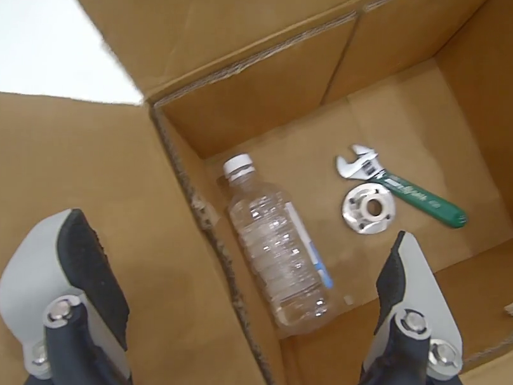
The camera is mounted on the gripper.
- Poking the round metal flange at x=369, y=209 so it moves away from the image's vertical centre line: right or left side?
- Left
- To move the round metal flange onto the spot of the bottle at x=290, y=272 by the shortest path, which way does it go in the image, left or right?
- Left
